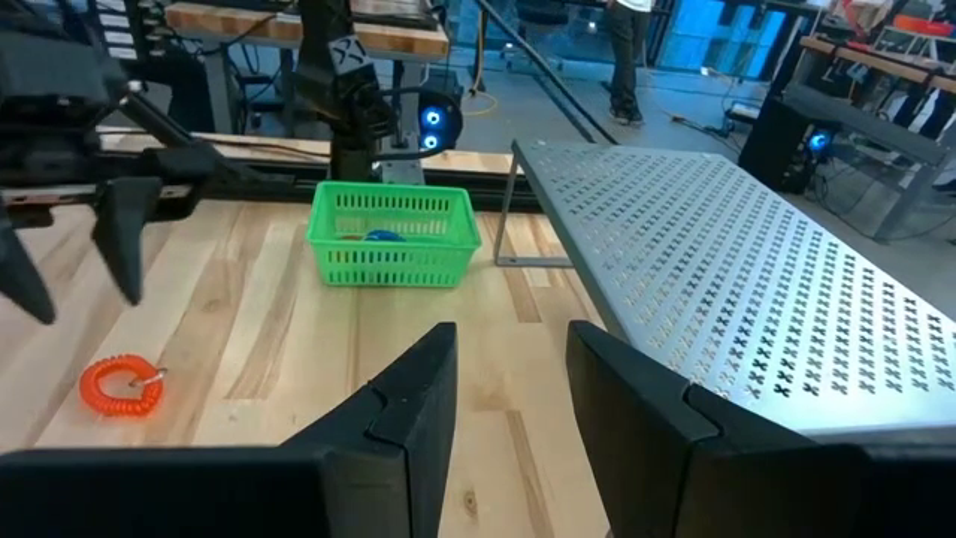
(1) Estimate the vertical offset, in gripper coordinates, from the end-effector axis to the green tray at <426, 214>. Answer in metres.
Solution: 0.074 m down
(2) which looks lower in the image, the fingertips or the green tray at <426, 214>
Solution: the fingertips
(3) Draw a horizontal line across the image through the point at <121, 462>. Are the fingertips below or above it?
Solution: above
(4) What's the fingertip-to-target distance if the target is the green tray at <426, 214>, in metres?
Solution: 0.425 m
